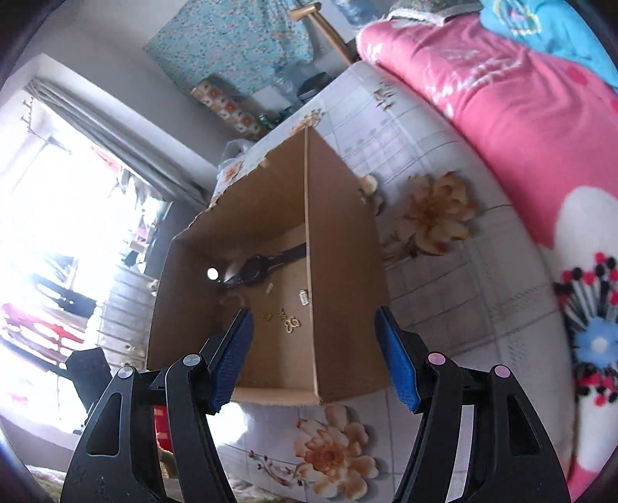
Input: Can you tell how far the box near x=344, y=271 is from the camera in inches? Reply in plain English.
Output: The box near x=344, y=271 sits 6.0 inches from the camera.
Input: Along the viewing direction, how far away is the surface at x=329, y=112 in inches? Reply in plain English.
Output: The camera sees the surface at x=329, y=112 at a depth of 17.6 inches.
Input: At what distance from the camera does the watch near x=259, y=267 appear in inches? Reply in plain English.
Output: Looking through the camera, the watch near x=259, y=267 is about 12.7 inches away.
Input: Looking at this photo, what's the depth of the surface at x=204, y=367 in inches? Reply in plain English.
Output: From the lens, the surface at x=204, y=367 is about 2.8 inches away.
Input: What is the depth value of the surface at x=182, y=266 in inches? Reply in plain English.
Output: Looking through the camera, the surface at x=182, y=266 is about 13.3 inches away.
